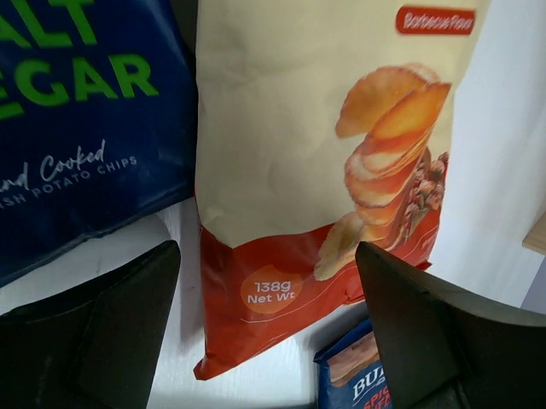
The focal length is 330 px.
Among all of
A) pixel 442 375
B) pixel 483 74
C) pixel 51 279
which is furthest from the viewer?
pixel 483 74

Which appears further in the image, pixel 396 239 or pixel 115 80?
pixel 396 239

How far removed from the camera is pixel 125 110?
10.1 cm

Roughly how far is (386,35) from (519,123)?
310 millimetres

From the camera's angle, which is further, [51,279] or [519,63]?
[519,63]

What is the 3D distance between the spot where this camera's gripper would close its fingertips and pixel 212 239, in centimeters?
3.0

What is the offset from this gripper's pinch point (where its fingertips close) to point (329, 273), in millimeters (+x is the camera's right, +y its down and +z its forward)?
(27, 11, 1)

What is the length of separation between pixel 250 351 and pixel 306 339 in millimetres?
95

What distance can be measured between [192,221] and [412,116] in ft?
0.35

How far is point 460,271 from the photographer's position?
388 millimetres

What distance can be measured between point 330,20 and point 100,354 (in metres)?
0.11

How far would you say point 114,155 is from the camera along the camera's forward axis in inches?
4.26

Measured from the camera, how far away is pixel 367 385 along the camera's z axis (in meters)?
0.29

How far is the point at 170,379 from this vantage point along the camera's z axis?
18.4 centimetres

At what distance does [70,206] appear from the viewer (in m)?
0.11

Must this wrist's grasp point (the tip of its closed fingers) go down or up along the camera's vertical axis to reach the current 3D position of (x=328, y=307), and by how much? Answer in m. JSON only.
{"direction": "down", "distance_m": 0.035}

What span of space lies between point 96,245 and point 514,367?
5.45 inches

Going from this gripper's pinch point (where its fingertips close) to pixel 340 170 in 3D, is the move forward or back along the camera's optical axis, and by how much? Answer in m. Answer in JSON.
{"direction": "back", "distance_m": 0.024}

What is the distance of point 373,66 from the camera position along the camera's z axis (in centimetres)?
11.4

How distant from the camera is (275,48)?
3.78 inches

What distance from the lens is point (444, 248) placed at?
338mm

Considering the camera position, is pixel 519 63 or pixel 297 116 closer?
pixel 297 116

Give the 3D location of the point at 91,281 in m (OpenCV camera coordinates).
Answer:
(-0.054, 0.022, 0.097)

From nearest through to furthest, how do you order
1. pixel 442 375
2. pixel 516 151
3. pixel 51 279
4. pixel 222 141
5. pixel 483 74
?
1. pixel 442 375
2. pixel 222 141
3. pixel 51 279
4. pixel 483 74
5. pixel 516 151

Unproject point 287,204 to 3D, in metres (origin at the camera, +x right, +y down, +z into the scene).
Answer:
(0.005, -0.001, 0.123)

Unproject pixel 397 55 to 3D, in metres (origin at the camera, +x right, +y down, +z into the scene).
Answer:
(0.044, -0.054, 0.117)

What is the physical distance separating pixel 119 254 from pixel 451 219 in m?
0.30
